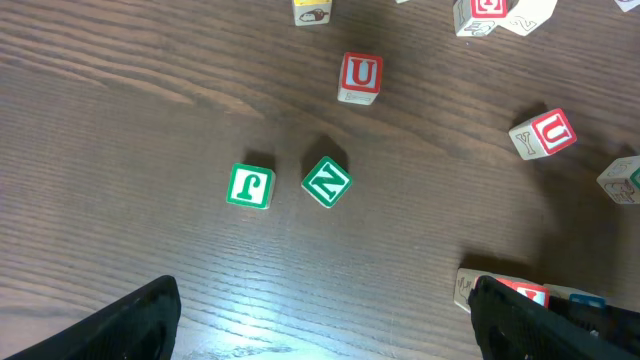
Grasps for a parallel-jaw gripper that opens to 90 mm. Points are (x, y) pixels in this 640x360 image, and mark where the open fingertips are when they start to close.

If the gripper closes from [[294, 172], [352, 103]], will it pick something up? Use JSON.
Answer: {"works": false, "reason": "slips"}

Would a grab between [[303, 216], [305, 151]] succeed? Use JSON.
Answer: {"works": false, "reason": "slips"}

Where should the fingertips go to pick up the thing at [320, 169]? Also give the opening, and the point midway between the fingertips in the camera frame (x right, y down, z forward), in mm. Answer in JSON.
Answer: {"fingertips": [[302, 163], [348, 205]], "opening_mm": 51, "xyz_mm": [3, 3, 268]}

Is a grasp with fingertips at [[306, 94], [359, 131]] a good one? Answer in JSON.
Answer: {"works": false, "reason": "slips"}

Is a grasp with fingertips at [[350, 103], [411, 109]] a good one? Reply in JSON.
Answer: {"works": false, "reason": "finger_hits_object"}

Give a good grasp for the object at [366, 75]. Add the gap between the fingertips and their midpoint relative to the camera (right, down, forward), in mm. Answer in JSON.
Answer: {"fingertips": [[325, 80], [387, 88]], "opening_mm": 53, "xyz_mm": [29, -82, 275]}

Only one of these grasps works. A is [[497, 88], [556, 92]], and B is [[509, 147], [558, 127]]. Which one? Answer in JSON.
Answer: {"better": "B", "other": "misses"}

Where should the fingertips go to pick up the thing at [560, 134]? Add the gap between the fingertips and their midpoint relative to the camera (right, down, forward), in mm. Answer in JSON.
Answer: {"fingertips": [[516, 96], [551, 179]], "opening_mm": 79, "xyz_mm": [184, -38, 281]}

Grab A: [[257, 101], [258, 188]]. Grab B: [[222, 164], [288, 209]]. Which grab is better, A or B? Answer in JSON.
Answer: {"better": "B", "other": "finger_hits_object"}

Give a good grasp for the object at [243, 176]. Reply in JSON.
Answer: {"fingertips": [[222, 181], [286, 193]]}

